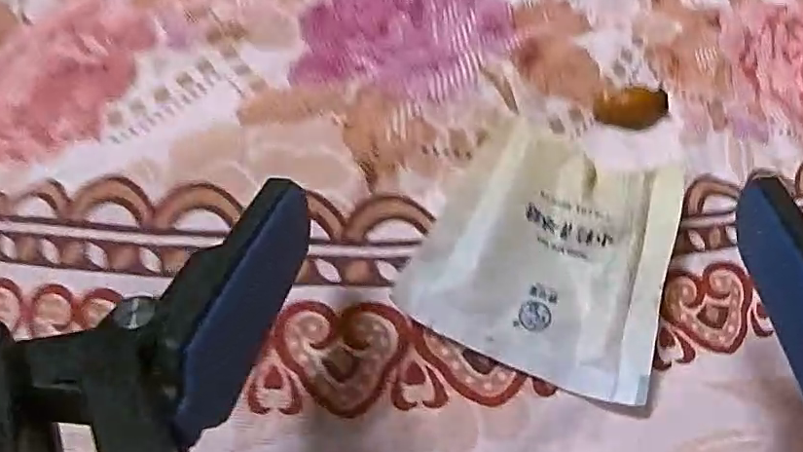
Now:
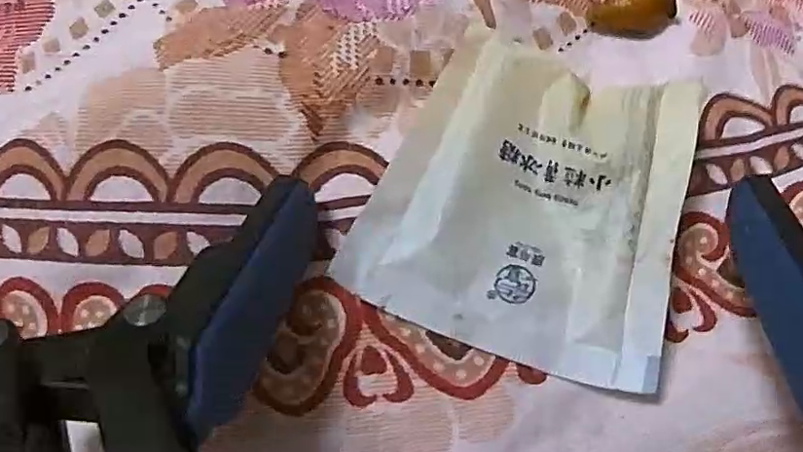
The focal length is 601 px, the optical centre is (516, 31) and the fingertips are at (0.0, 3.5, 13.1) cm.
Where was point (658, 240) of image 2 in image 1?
[649, 287]
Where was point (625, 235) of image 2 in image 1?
[624, 282]
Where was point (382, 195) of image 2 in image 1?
[432, 241]
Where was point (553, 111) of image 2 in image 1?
[568, 183]
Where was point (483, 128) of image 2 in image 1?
[512, 193]
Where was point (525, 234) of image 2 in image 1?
[544, 277]
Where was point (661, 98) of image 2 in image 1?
[654, 178]
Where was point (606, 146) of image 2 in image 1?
[611, 212]
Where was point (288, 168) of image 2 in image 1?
[349, 210]
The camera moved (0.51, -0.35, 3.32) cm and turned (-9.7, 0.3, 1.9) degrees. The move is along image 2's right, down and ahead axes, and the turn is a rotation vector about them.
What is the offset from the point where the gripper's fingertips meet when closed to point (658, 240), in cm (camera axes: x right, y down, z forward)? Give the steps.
In image 1: (649, 287)
Lens distortion: too large to triangulate
Depth by eye ≈ 11.1 cm
Right of the camera ≈ 2.8 cm
Down from the camera ≈ 4.1 cm
Offset = (right, down, depth) - fingertips = (2.8, 4.1, 11.1) - (0.0, 3.5, 13.1) = (2.8, 0.6, -2.0) cm
If I closed now, would that point be between the fingertips? maybe
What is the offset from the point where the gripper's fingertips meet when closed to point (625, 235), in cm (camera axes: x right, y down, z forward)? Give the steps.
In image 1: (624, 282)
Lens distortion: too large to triangulate
Depth by eye ≈ 11.2 cm
Right of the camera ≈ 2.1 cm
Down from the camera ≈ 4.0 cm
Offset = (right, down, depth) - fingertips = (2.1, 4.0, 11.2) - (0.0, 3.5, 13.1) = (2.1, 0.5, -1.9) cm
If I closed now, would that point be between the fingertips? maybe
